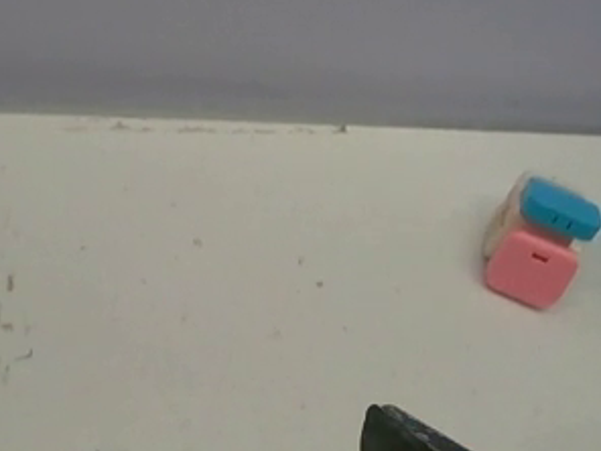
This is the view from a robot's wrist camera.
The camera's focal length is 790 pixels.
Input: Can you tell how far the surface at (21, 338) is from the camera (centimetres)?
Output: 54.4 cm
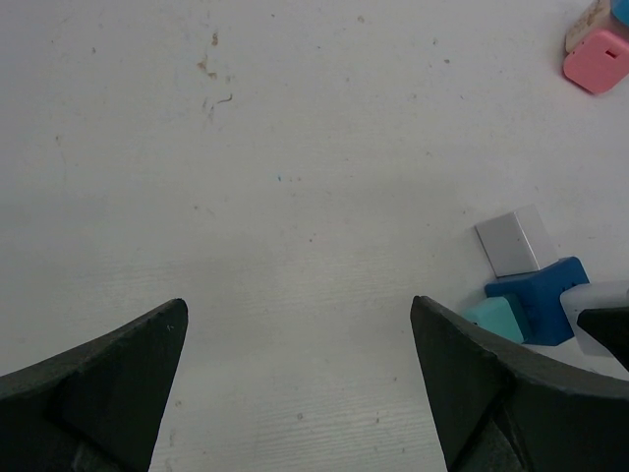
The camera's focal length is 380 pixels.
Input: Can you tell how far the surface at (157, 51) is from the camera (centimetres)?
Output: 34.9 cm
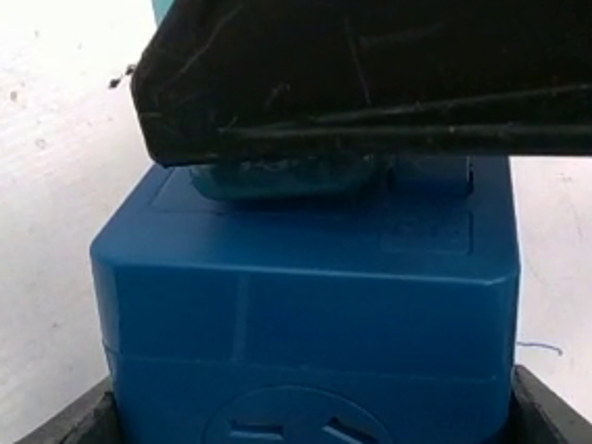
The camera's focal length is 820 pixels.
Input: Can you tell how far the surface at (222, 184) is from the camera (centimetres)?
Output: 11.9 cm
